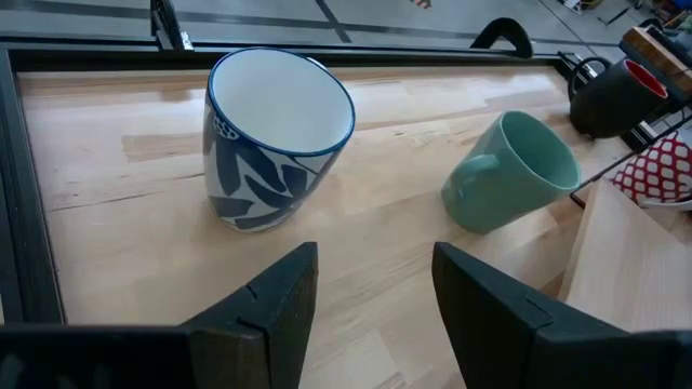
how far forward along the gripper's pointing direction is the white-and-blue mug near (277, 135) relative to the finger tips
Reply in plain English.
155 millimetres ahead.
Before grasping the white-and-blue mug near (277, 135), what lateral and vertical alignment move is needed? Reply in plain English.
Jog 61 millimetres left and 11 millimetres up.
